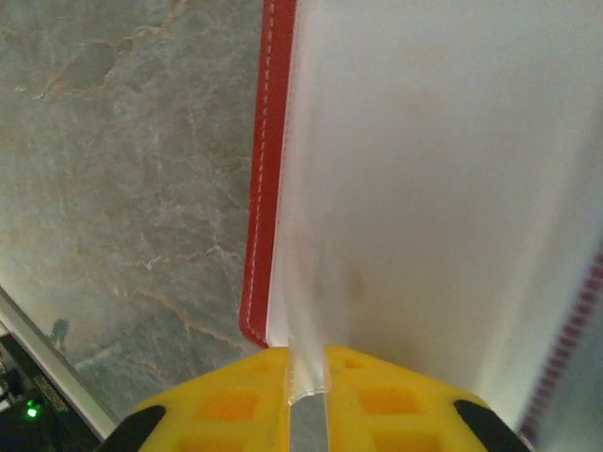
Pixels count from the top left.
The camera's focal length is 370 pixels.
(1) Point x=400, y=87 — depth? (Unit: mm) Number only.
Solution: 75
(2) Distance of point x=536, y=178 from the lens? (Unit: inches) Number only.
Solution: 2.6
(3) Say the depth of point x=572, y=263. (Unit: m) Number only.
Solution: 0.065
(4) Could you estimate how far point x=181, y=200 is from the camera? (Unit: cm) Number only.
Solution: 13.4
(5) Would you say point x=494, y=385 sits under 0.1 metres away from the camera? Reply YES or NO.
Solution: YES.
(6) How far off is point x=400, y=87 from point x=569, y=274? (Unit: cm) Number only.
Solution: 4.7
